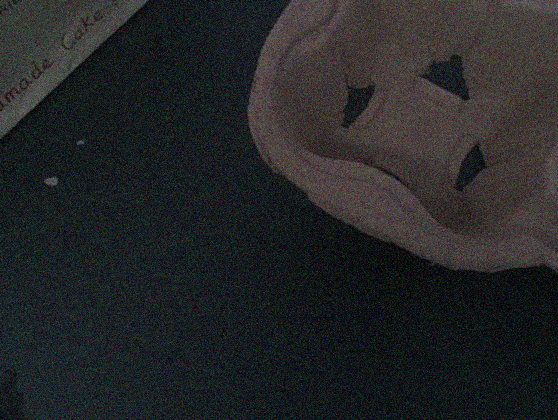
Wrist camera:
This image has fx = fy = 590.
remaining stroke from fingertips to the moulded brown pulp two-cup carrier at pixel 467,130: 5.2 inches
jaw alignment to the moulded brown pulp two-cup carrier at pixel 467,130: 2.5 inches right, then 0.1 inches up
